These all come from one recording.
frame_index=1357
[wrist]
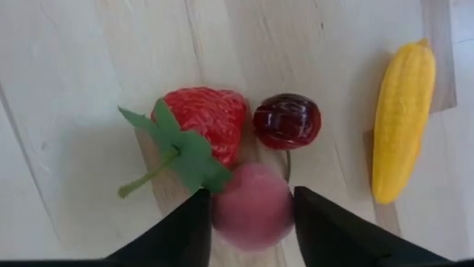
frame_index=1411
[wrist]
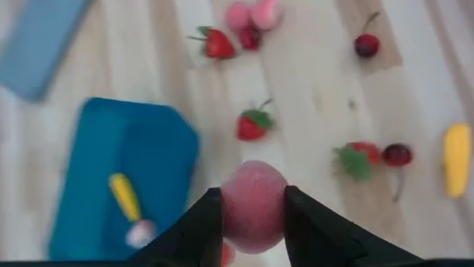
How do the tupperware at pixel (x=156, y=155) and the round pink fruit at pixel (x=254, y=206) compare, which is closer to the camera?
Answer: the round pink fruit
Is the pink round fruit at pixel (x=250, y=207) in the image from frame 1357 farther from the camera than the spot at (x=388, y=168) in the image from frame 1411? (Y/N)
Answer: N
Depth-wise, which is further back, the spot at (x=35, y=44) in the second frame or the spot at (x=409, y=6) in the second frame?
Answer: the spot at (x=35, y=44) in the second frame
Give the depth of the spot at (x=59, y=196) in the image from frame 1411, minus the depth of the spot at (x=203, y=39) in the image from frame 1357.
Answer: 20.1 cm
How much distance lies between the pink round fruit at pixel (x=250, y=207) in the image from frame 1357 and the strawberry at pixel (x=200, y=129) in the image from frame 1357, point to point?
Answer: 3.1 cm
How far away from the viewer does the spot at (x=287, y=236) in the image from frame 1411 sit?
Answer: 9.5 cm
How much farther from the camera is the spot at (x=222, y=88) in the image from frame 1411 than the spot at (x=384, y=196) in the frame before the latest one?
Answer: 22.6 cm
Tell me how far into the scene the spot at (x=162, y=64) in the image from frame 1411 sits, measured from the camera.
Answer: 38.0 cm
